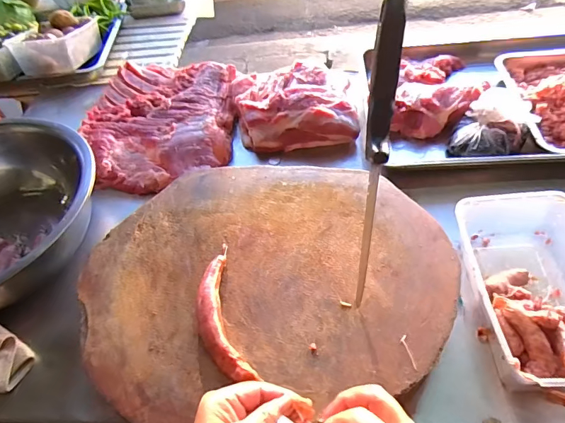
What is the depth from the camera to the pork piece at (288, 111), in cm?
80.2
